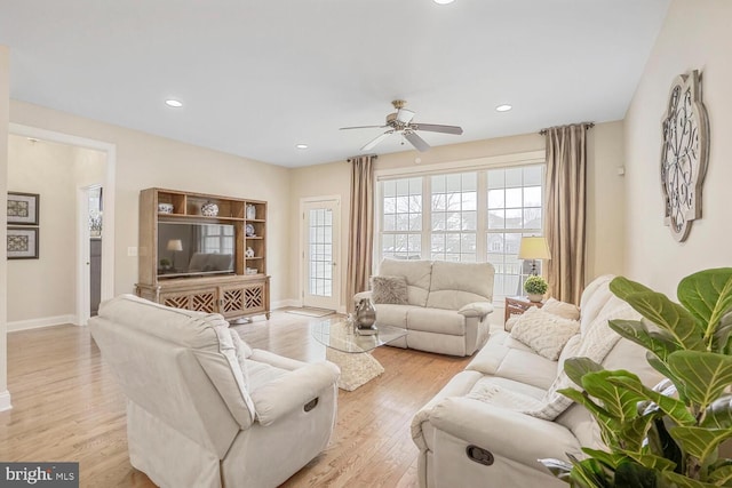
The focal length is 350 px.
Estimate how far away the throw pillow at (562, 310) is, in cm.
308.8
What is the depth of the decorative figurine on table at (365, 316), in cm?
339.5
